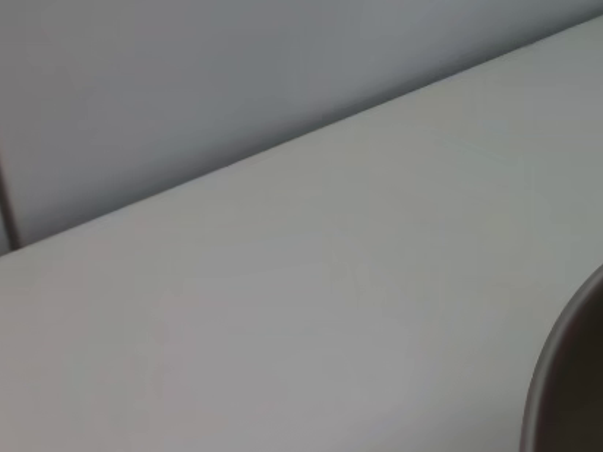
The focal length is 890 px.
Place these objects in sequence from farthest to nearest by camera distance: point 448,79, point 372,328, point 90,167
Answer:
point 448,79, point 90,167, point 372,328

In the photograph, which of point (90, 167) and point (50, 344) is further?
point (90, 167)

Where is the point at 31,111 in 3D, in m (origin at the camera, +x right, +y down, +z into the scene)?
(-0.097, -0.041, 0.323)

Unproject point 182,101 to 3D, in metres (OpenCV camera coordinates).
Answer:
(-0.048, -0.050, 0.359)

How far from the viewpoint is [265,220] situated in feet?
1.175

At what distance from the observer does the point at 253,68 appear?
0.369 metres

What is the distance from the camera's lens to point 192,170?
0.387m

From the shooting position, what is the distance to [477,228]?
0.359 metres

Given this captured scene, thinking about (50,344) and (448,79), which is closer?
(50,344)

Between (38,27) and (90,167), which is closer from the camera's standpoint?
(38,27)

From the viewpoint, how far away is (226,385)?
30.2cm

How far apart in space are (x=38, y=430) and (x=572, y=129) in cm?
26.2

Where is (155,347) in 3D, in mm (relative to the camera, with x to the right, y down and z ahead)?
(-50, 42, 312)

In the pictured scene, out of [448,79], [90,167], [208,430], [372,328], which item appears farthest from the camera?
[448,79]

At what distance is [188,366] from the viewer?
0.307m

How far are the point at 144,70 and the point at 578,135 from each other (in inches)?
7.76

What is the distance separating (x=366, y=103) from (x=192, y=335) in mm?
161

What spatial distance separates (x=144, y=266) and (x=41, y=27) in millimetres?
95

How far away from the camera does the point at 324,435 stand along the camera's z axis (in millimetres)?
290

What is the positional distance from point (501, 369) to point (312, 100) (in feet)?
0.505

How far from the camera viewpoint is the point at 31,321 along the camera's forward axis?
319mm

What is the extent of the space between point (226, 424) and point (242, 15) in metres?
0.157

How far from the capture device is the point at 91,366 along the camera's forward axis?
306 mm
